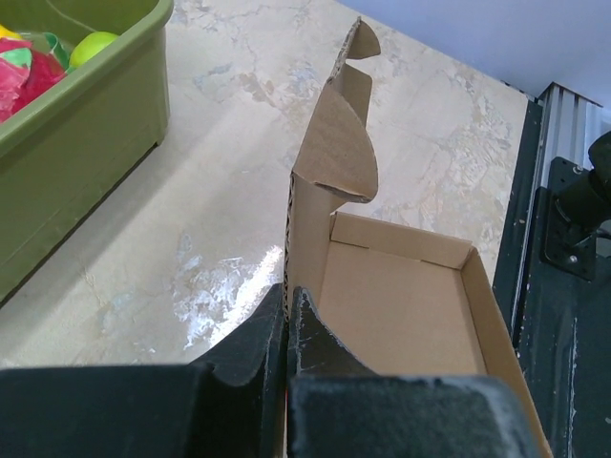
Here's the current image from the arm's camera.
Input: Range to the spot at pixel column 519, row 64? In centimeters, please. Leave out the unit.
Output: 65.9
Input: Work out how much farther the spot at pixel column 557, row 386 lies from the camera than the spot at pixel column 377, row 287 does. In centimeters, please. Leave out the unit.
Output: 6.6
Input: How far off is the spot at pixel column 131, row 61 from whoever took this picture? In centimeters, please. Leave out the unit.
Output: 29.4
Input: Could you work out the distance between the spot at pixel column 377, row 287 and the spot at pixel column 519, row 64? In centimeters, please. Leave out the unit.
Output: 58.0
